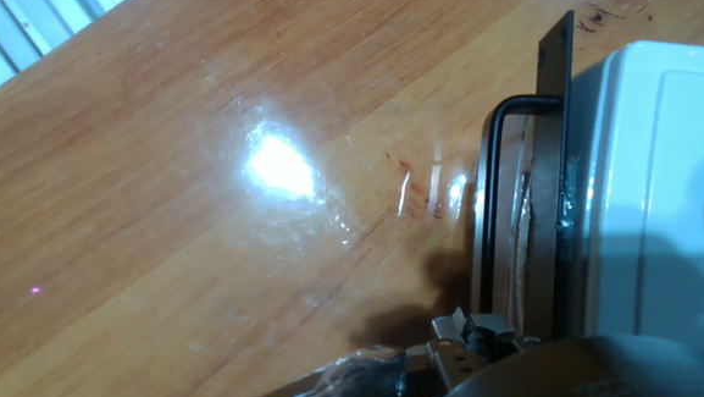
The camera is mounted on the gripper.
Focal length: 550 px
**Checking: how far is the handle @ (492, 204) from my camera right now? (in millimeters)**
239 millimeters

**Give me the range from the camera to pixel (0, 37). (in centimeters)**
39.9 centimeters

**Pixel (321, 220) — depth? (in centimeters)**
39.9 centimeters

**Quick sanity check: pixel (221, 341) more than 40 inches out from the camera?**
no

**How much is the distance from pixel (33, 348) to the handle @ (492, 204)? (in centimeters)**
33.6 centimeters

